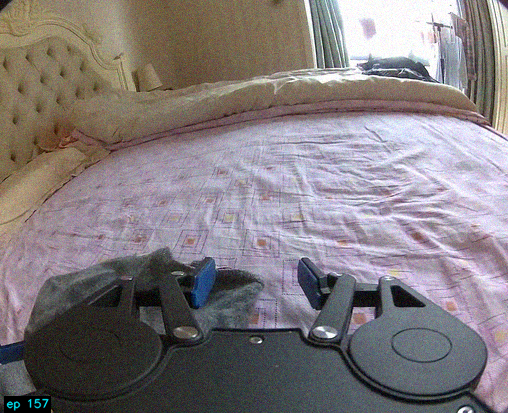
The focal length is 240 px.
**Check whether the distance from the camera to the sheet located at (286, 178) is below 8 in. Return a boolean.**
false

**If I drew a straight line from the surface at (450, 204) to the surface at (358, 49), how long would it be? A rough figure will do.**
As the crow flies, the surface at (450, 204) to the surface at (358, 49) is 98 in.

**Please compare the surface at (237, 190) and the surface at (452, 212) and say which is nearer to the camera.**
Between the surface at (237, 190) and the surface at (452, 212), the one closer to the camera is the surface at (452, 212).

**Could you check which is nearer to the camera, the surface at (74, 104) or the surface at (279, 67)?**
Of the two, the surface at (74, 104) and the surface at (279, 67), the one nearest the camera is the surface at (74, 104).

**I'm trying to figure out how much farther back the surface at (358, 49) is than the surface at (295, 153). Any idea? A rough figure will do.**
From the camera, the surface at (358, 49) is more distant than the surface at (295, 153) by 59 in.

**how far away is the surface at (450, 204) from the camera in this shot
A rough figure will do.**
The estimated depth of the surface at (450, 204) from the camera is 8 in.

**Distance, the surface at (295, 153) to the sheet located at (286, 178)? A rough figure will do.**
The straight-line distance between the surface at (295, 153) and the sheet located at (286, 178) is 3 in.

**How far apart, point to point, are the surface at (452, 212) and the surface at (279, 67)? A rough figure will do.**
As the crow flies, the surface at (452, 212) to the surface at (279, 67) is 81 in.

